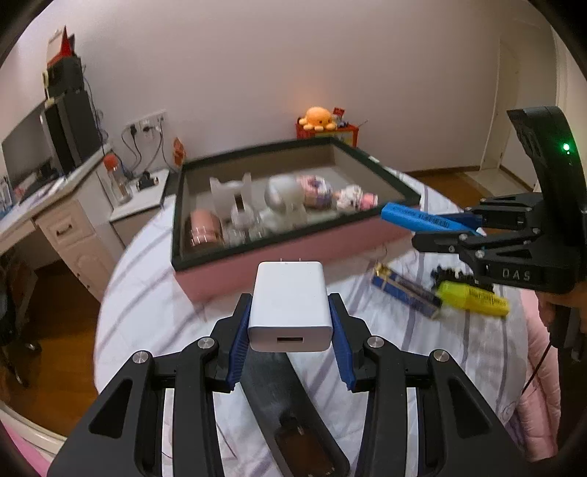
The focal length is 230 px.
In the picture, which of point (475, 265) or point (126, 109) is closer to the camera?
point (475, 265)

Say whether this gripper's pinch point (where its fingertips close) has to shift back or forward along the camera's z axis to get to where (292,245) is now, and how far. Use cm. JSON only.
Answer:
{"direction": "forward", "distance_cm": 7.6}

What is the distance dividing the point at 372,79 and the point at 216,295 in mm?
1626

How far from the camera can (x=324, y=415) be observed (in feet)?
0.425

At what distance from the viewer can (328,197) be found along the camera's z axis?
0.983 feet

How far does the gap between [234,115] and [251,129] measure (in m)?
0.134

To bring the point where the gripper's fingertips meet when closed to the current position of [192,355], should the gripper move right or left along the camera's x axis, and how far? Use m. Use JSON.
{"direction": "left", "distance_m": 0.033}

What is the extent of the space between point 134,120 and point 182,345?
1281 millimetres

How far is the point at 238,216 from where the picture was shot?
219mm

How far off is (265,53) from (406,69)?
1066 mm

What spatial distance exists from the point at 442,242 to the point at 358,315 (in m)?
0.099

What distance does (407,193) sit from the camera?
9.95 inches

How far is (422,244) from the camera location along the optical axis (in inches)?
6.29

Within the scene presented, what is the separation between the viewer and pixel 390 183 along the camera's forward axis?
0.281 m

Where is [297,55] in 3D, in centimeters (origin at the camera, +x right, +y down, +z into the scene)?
(5.6, -104.9, 96.4)

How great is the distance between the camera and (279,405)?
12.9 cm

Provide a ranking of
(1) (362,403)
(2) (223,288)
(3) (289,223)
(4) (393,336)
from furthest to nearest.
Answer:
(3) (289,223)
(2) (223,288)
(4) (393,336)
(1) (362,403)

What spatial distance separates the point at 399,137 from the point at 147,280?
1922mm

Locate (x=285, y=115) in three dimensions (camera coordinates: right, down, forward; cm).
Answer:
(-1.1, -74.9, 120.2)

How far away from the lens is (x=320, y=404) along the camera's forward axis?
0.137 m

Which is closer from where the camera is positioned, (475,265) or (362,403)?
(475,265)

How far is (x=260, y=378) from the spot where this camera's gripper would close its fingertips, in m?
0.073

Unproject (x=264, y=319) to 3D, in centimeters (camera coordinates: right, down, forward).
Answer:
(-1.0, 3.5, 9.7)

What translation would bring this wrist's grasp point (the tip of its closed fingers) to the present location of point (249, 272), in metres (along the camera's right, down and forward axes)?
(-0.036, -0.005, 0.079)

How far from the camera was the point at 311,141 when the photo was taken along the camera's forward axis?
38.8cm

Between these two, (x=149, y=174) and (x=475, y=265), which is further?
(x=149, y=174)

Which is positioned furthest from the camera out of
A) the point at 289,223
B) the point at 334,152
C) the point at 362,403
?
the point at 334,152
